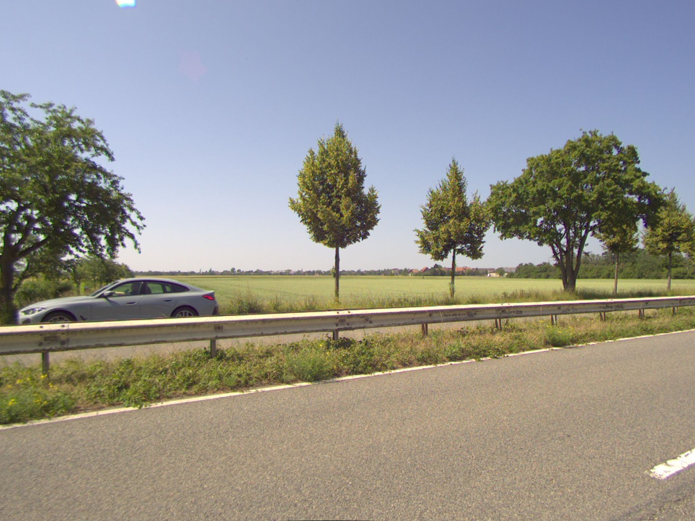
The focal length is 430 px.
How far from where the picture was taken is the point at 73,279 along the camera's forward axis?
55260 millimetres

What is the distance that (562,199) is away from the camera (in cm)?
3155

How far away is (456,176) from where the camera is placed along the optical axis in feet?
98.1

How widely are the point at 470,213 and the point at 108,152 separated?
70.0 feet

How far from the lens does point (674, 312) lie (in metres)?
12.7

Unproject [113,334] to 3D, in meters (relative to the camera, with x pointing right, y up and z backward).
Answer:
(-2.94, -0.89, -5.25)

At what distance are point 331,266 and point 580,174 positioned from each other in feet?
66.3

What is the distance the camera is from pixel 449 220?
91.4 ft

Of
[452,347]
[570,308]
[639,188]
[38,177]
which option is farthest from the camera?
[639,188]

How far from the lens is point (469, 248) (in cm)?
2956

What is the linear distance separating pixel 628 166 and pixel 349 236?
2117cm

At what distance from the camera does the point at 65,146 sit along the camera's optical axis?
13.7 m

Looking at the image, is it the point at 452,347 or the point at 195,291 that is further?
the point at 195,291

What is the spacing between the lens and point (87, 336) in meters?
5.11

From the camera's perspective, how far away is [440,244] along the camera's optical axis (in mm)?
29683

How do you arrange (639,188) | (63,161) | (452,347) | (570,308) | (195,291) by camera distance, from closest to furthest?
(452,347)
(570,308)
(195,291)
(63,161)
(639,188)

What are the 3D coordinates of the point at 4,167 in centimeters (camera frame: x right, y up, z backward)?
(-1220, 318, -1483)

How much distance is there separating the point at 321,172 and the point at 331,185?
0.94 m

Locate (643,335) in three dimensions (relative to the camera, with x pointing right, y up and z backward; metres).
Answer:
(6.64, -1.61, -9.81)

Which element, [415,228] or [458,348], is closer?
[458,348]

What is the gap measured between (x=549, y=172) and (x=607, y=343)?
28.7 meters

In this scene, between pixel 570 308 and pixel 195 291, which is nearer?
pixel 570 308

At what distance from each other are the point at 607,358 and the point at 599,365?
0.58 m
